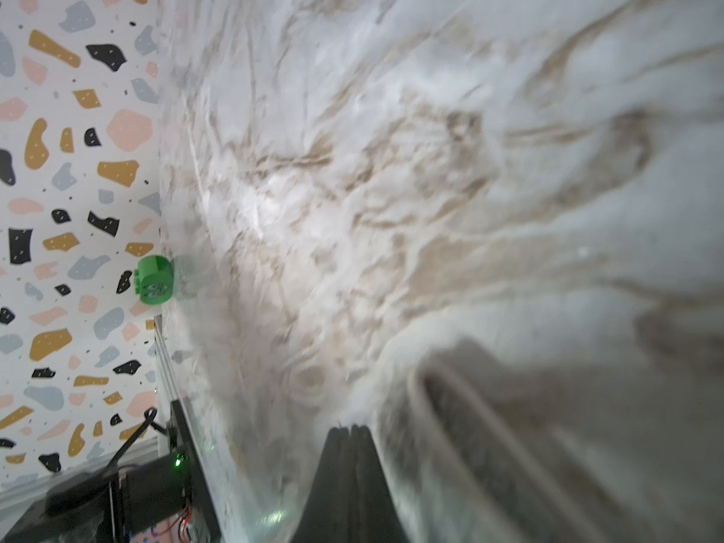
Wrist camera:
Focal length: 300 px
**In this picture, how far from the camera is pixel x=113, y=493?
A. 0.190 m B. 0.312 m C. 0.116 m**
B

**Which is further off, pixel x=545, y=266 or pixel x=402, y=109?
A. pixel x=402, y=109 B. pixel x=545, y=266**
A

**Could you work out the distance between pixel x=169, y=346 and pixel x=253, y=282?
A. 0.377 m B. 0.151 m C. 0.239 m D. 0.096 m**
A

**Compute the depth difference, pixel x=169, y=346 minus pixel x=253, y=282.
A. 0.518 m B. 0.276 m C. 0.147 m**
B

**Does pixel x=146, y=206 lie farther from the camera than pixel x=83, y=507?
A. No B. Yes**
B

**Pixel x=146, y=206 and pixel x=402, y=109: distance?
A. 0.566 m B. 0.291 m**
A

